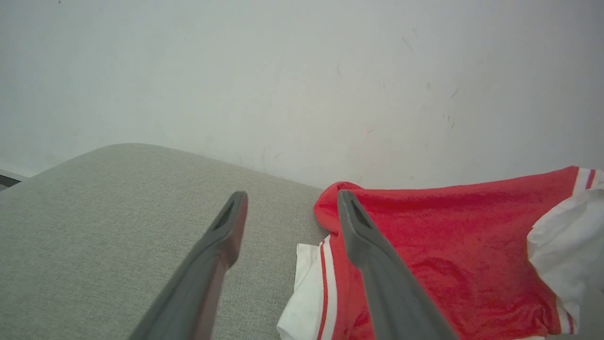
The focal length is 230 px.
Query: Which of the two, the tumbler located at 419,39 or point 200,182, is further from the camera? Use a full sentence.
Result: I can't answer that: there isn't a tumbler in the photo.
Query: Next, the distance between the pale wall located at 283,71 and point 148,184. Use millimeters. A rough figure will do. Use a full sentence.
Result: A straight line from the pale wall located at 283,71 to point 148,184 would be 352 millimeters long.
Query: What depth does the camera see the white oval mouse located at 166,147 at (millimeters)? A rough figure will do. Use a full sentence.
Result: No white oval mouse in view, so I can't say.
